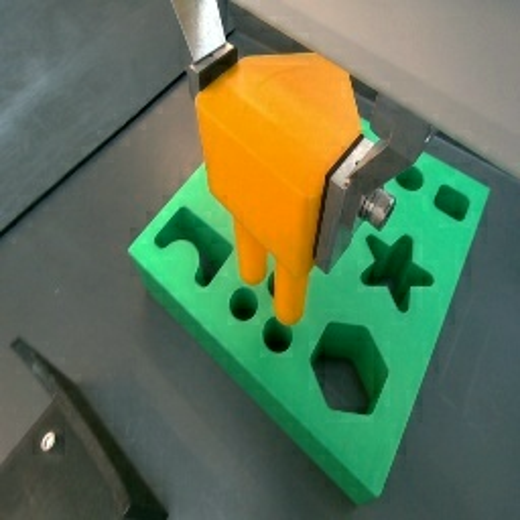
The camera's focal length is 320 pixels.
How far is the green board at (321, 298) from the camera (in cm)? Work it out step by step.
True size ≈ 24.2 cm
Endpoints: (237, 383), (451, 169)
Apparent size = √((451 - 237)² + (383 - 169)²) = 303 px
Distance from the camera = focal length · true size / apparent size = 320 · 24.2 / 303 = 25.6 cm
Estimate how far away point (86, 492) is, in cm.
23.1
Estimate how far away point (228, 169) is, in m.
0.138
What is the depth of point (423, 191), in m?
0.281
